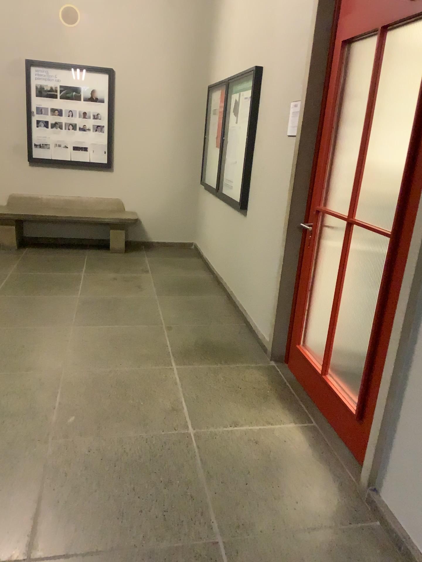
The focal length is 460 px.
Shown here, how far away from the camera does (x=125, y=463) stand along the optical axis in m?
2.12

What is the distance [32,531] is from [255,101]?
10.8 feet

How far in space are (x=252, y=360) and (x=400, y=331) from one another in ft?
5.06

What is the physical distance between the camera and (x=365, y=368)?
2135 millimetres

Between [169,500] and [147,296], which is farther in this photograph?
[147,296]

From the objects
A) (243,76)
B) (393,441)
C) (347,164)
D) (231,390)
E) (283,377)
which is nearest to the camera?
(393,441)

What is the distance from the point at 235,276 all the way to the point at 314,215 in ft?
5.31

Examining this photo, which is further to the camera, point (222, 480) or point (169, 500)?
point (222, 480)

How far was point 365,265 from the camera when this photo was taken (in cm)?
235

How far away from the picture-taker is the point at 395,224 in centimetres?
195

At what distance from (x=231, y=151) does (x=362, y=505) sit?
3.35 m

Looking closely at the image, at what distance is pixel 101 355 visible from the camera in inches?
121

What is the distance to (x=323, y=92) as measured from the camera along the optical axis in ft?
8.79

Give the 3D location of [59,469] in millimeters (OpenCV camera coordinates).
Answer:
(-665, 860, 2043)

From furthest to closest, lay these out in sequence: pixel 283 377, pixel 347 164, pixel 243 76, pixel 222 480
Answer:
pixel 243 76 → pixel 283 377 → pixel 347 164 → pixel 222 480

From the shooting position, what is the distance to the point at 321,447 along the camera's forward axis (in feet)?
7.65

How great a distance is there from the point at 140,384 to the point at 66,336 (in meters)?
0.85

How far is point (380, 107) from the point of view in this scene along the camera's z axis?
2193 mm

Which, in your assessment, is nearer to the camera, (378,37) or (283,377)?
(378,37)

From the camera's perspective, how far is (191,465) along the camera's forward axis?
214cm

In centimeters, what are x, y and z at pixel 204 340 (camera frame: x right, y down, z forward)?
(-4, 49, 345)

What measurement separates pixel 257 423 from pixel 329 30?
223cm

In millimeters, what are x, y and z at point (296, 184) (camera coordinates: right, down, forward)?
(542, -567, 2906)
